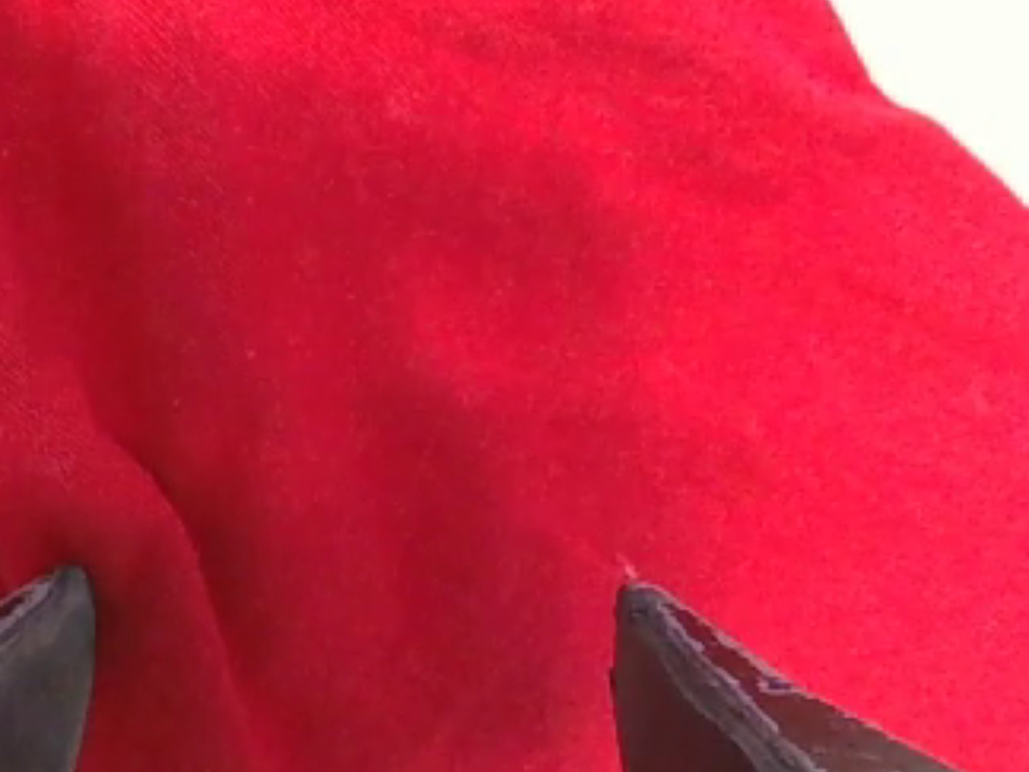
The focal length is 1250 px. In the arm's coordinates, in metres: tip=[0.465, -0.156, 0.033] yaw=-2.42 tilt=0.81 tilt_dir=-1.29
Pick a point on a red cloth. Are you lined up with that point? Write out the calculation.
Red cloth: pixel (204, 147)
Spot straight below the gripper: (291, 568)
Error right in the picture ≈ -0.012 m
Error up in the picture ≈ 0.055 m
Picture right, in the arm's axes = (cos(yaw), sin(yaw)) = (cos(-2.42), sin(-2.42)) = (-0.751, -0.661)
Picture up, in the arm's axes = (-sin(yaw), cos(yaw)) = (0.661, -0.751)
Move = error right · picture right + error up · picture up = -0.012 · (-0.751, -0.661) + 0.055 · (0.661, -0.751) = (0.045, -0.033) m
New position = tip + move = (0.465, -0.156) + (0.045, -0.033) = (0.510, -0.189) m
Distance to move = √(0.045² + (-0.033)²) = 0.056 m
Lined up (within 0.02 m)? 0.056 ≥ 0.02, so no
